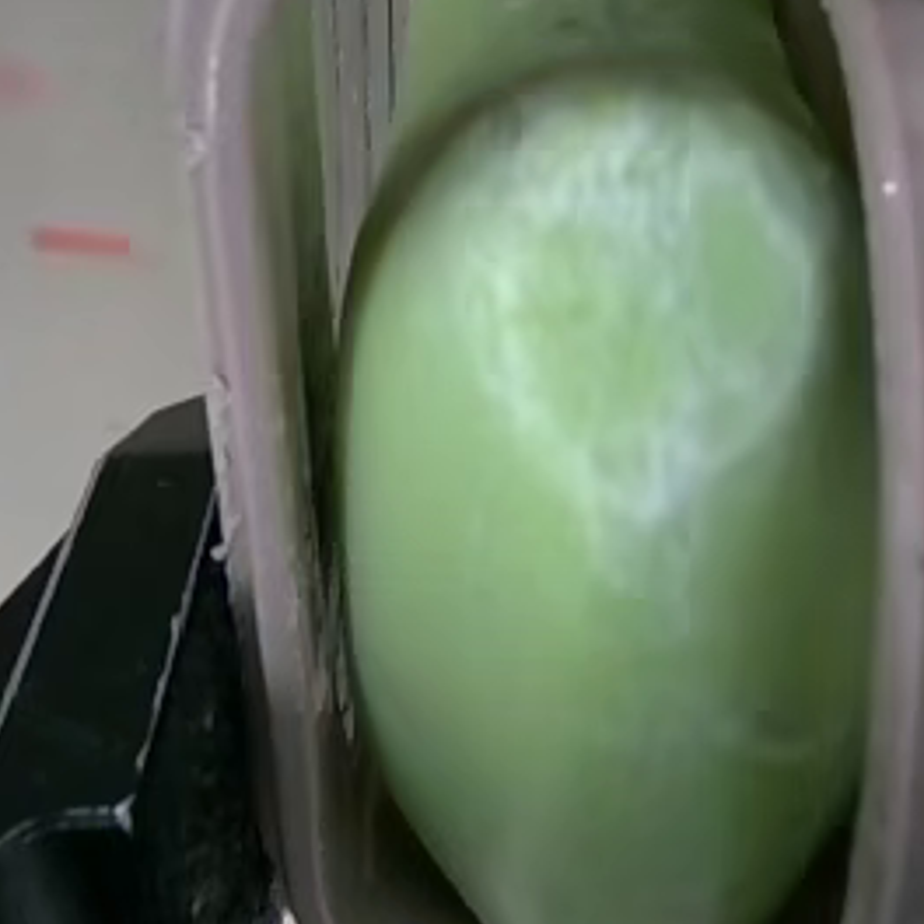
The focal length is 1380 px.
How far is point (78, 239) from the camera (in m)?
0.15
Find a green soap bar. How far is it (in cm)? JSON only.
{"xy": [607, 390], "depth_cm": 5.5}
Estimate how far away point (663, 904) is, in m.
0.06
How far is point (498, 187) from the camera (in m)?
0.06
